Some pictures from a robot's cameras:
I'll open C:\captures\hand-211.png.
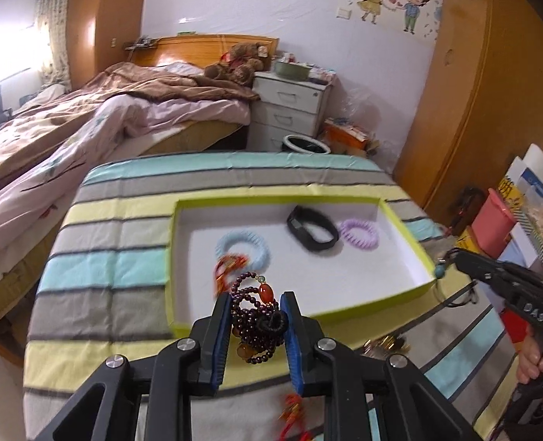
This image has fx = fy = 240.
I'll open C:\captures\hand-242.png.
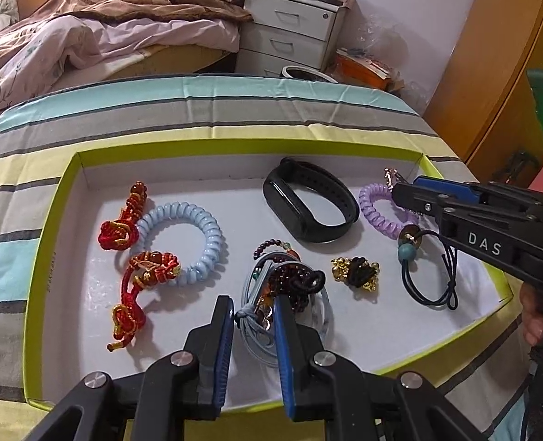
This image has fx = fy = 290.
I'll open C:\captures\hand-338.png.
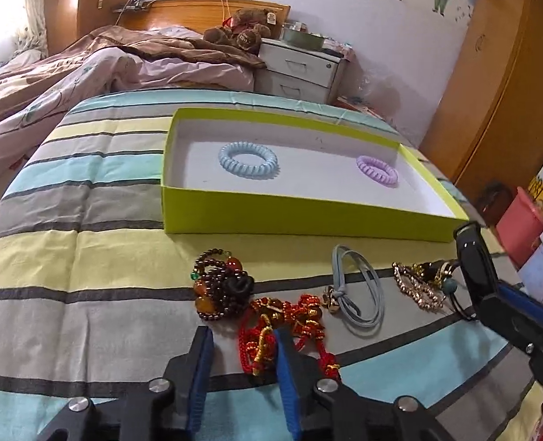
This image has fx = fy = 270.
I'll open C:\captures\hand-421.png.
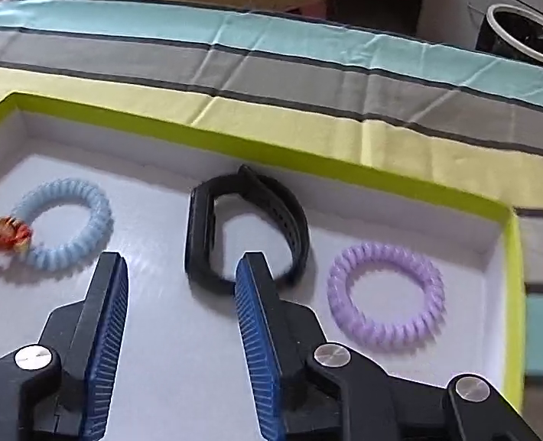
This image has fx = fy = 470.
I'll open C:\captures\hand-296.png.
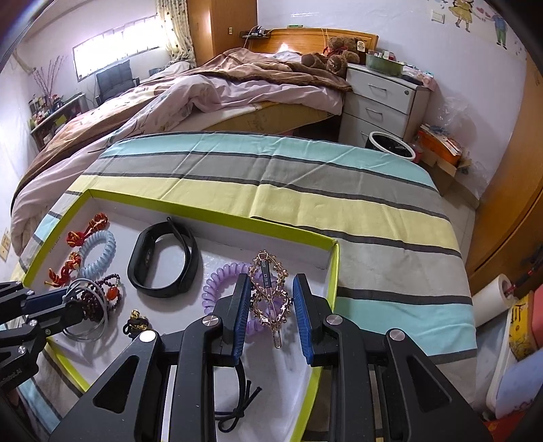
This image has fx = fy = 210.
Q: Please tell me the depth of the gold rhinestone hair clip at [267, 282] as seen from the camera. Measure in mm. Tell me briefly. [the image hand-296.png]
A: Somewhere near 126 millimeters.
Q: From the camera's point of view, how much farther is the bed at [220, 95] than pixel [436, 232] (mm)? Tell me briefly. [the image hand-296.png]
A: Roughly 518 millimeters farther from the camera.
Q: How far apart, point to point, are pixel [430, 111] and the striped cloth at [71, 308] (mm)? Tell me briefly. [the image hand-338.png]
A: ~1884 millimeters
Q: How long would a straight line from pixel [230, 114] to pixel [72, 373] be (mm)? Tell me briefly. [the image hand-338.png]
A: About 259 millimeters, straight-line.
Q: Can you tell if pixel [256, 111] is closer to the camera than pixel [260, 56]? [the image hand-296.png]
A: yep
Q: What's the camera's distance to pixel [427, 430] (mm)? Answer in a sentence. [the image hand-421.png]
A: I'd estimate 75 millimeters.
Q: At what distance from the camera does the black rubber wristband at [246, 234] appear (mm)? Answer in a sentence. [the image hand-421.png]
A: Its depth is about 224 millimeters.
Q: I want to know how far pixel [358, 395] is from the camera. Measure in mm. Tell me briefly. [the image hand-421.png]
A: About 76 millimeters from the camera.
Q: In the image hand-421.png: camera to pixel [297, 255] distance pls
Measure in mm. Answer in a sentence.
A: Pixel [297, 255] sits about 202 millimeters away.
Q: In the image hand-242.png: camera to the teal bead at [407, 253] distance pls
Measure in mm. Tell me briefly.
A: Looks like 173 millimeters.
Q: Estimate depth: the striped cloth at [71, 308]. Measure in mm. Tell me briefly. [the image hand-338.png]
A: 105 millimeters.
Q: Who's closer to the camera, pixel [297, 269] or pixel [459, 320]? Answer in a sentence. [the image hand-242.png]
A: It's pixel [297, 269].
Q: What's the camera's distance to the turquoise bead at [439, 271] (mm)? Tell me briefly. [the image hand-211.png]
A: About 177 millimeters.
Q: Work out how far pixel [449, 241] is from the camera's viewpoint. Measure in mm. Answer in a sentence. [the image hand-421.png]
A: Its depth is about 221 millimeters.
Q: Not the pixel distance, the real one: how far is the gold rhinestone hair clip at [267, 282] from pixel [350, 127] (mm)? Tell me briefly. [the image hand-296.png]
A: Roughly 1188 millimeters.
